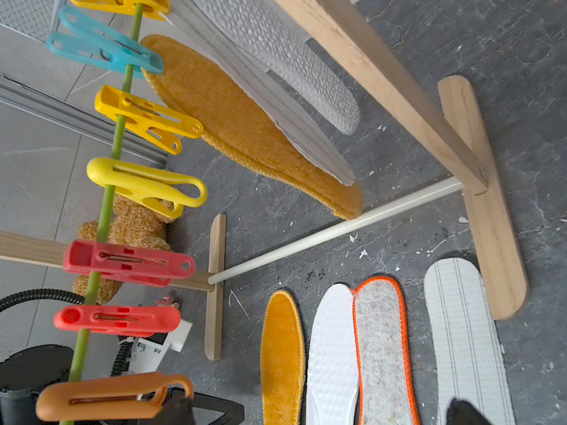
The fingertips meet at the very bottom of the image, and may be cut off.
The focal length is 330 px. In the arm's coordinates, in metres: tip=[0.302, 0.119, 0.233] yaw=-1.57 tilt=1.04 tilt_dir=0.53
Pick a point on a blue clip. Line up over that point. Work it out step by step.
Blue clip: pixel (96, 45)
Where the gripper would land: (516, 387)
Offset right in the image ≈ -0.112 m
Offset up in the image ≈ 0.162 m
Image right, in the arm's axes = (cos(yaw), sin(yaw)) = (cos(-1.57), sin(-1.57)) = (0.001, -1.000)
Image up, in the arm's axes = (-sin(yaw), cos(yaw)) = (1.000, 0.001)
Move = offset right · image right + offset up · image up = -0.112 · (0.001, -1.000) + 0.162 · (1.000, 0.001) = (0.162, 0.112) m
Goal = tip + move = (0.302, 0.119) + (0.162, 0.112) = (0.464, 0.231) m
Distance to move = √(0.162² + 0.112²) = 0.197 m
Lined up to begin with (within 0.02 m)? 0.197 ≥ 0.02, so no
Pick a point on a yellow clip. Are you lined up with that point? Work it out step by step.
Yellow clip: pixel (155, 122)
Where the gripper would land: (516, 387)
Offset right in the image ≈ -0.111 m
Offset up in the image ≈ 0.135 m
Image right, in the arm's axes = (cos(yaw), sin(yaw)) = (cos(-1.57), sin(-1.57)) = (0.001, -1.000)
Image up, in the arm's axes = (-sin(yaw), cos(yaw)) = (1.000, 0.001)
Move = offset right · image right + offset up · image up = -0.111 · (0.001, -1.000) + 0.135 · (1.000, 0.001) = (0.135, 0.111) m
Goal = tip + move = (0.302, 0.119) + (0.135, 0.111) = (0.437, 0.230) m
Distance to move = √(0.135² + 0.111²) = 0.175 m
Lined up (within 0.02 m)? 0.175 ≥ 0.02, so no
